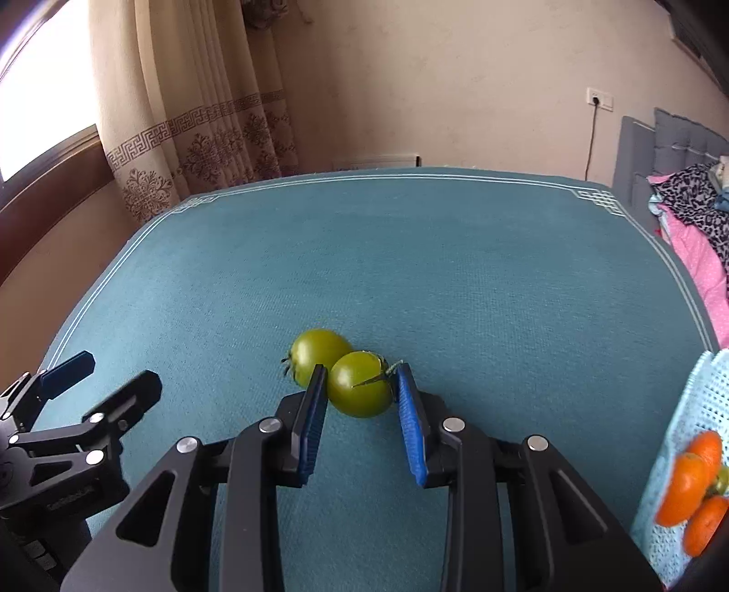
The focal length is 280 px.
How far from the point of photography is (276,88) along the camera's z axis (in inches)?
37.08

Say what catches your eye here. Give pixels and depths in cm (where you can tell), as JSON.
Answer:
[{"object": "teal cloth-covered counter", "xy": [456, 273], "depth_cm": 20.5}, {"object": "round green tomato", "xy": [360, 390], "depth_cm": 10.8}, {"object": "pale blue perforated plastic basket", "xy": [711, 396]}, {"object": "beige patterned curtain", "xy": [205, 114], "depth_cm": 50.2}]

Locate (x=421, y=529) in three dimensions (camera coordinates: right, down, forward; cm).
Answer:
(2.7, 10.4, 9.4)

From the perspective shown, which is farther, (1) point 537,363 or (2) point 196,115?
(2) point 196,115

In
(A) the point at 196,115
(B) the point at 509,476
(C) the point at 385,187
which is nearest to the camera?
(B) the point at 509,476

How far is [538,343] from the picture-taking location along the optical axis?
0.152 metres

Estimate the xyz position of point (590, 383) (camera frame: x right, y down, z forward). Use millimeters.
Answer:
(140, 51, 123)

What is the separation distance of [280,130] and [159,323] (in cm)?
120.4

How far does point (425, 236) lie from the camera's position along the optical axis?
24.3 cm

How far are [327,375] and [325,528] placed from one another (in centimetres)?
7.8

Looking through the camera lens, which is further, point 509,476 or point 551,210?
point 551,210

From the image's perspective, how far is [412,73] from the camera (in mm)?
907

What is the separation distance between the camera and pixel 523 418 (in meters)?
0.122

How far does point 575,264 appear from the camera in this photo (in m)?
0.193

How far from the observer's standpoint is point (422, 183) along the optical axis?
0.329 metres

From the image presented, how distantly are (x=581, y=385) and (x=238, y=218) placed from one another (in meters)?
0.381

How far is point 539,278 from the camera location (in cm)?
18.9

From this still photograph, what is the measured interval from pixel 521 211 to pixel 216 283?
1.046 feet
